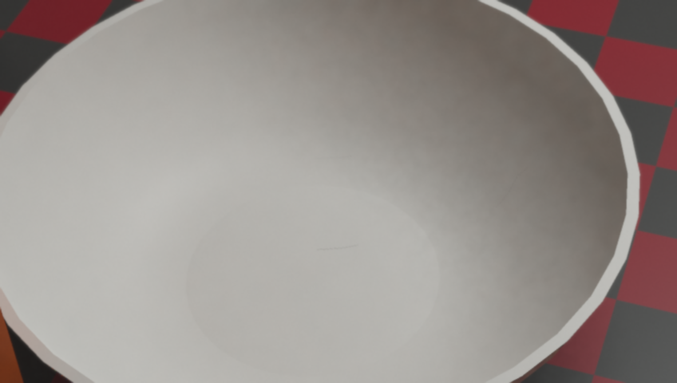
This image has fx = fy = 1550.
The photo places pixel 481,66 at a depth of 0.452m.
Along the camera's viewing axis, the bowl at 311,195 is 0.455m out.
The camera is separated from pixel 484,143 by 0.449m.
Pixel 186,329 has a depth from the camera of 0.421m.
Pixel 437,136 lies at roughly 0.458m from the camera.
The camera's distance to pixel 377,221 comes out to 0.447m.
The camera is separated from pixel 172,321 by 0.423m.
